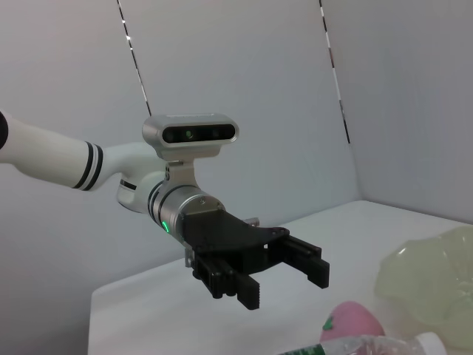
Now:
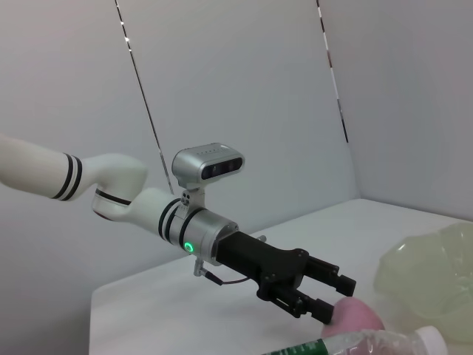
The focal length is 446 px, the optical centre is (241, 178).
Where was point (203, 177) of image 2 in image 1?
moved
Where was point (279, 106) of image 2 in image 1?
[281, 106]
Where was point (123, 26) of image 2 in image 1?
[124, 24]
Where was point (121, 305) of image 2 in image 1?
[119, 306]
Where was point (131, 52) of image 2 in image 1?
[132, 50]
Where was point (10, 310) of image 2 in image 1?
[8, 309]
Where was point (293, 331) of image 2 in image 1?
[290, 337]
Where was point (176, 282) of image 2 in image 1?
[175, 283]
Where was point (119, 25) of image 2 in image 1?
[120, 23]
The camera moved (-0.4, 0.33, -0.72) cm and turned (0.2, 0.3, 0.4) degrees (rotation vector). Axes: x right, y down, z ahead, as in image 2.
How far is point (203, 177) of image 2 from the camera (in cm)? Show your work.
Match in image 1: it moved, so can't triangulate
Depth by eye ~ 49.1 cm
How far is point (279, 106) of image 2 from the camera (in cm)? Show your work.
Match in image 1: (281, 106)
Lens distortion: small
Without the rotation = (281, 106) rotated by (-0.2, -0.3, -0.4) degrees = (278, 107)
Shift in x = 278 - 279 = -1 px, too small to triangulate
Depth by eye ~ 92.9 cm
